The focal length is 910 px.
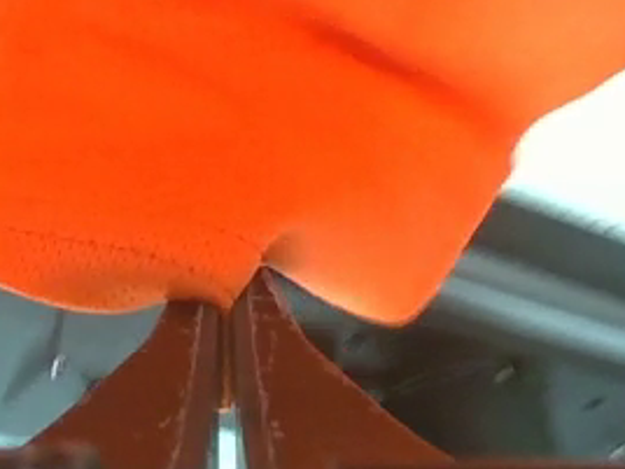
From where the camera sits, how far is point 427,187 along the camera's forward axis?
7.75 inches

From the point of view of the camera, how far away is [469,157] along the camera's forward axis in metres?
0.207

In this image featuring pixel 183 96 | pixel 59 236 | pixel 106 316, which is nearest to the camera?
pixel 59 236

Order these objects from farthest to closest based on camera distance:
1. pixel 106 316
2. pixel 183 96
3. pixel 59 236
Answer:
pixel 106 316 → pixel 183 96 → pixel 59 236

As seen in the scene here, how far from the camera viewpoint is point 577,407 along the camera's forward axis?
13.84 inches

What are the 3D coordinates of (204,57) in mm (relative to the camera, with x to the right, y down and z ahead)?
(-21, -35, 175)

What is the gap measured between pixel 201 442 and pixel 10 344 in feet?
0.706

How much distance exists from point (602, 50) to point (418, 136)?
4.7 cm

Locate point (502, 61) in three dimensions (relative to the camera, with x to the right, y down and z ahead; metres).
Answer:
(0.042, -0.038, 0.202)

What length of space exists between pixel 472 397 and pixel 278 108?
15.4cm

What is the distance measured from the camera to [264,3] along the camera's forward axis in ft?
0.599

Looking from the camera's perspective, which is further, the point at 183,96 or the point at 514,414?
the point at 514,414

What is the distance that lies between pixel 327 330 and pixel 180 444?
22.0 centimetres

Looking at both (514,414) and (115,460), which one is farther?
(514,414)

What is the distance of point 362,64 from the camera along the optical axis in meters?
0.191

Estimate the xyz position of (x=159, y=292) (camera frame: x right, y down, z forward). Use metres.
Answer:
(-0.023, 0.009, 0.137)

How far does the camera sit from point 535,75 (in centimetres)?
20.7

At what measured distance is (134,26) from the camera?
0.562 feet

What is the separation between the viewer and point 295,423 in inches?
3.30

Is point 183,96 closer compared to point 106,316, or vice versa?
point 183,96

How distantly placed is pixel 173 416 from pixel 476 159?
0.449 feet

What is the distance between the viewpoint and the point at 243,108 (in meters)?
0.174
